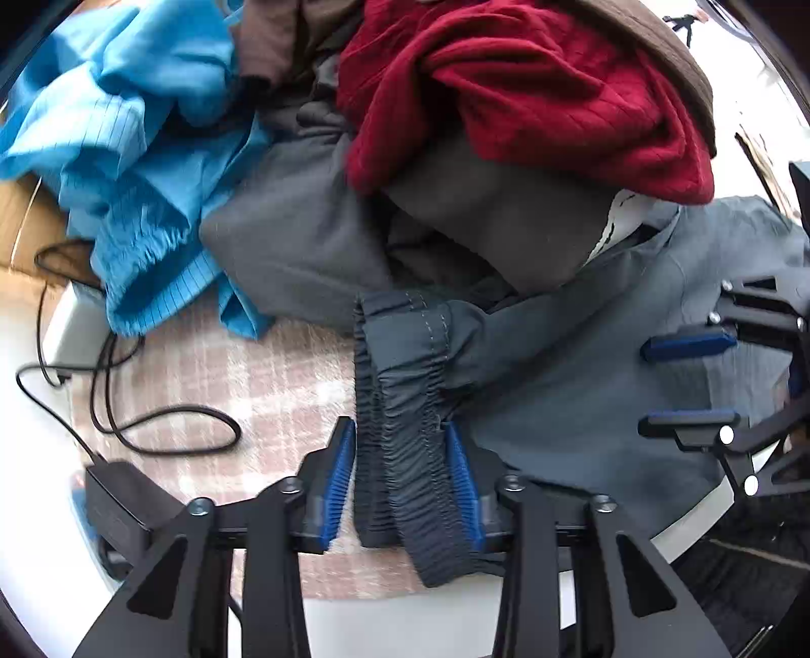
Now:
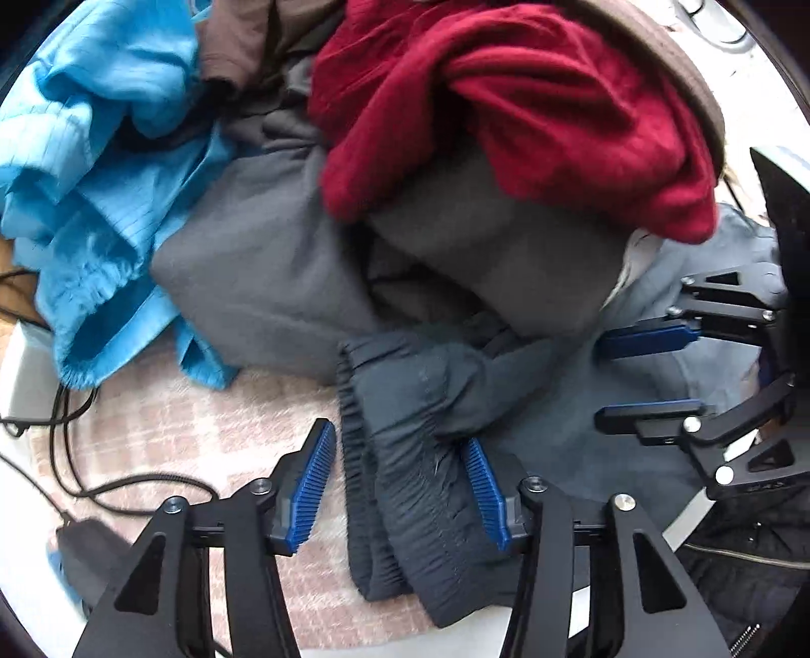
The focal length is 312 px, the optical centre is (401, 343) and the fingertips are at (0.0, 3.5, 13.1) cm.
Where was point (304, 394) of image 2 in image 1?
[327, 345]
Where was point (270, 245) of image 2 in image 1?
[301, 214]
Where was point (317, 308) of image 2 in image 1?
[340, 267]
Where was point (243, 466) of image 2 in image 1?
[268, 409]
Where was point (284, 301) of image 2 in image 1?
[312, 261]
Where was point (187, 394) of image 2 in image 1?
[224, 344]
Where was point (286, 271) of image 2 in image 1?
[314, 236]
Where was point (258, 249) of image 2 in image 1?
[291, 217]
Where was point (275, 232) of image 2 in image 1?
[306, 204]
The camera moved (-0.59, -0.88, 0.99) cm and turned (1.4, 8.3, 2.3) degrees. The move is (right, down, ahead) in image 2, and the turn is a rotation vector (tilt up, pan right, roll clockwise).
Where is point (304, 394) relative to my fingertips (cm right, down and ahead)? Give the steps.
In image 1: (327, 345)
Lens distortion: too large to triangulate
Depth by eye ≈ 14.8 cm
Right of the camera ≈ -4.9 cm
Down from the camera ≈ 2.5 cm
Offset = (right, down, depth) - fingertips = (-4.9, 2.5, 14.8) - (0.0, 3.5, 13.1) = (-4.9, -1.0, 1.7) cm
Between the fingers? no
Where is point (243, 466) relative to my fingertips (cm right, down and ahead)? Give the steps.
In image 1: (268, 409)
Lens distortion: too large to triangulate
Depth by eye ≈ 13.5 cm
Right of the camera ≈ -8.0 cm
Down from the camera ≈ 6.2 cm
Offset = (right, down, depth) - fingertips = (-8.0, 6.2, 13.5) - (0.0, 3.5, 13.1) = (-8.0, 2.7, 0.4) cm
Between the fingers? no
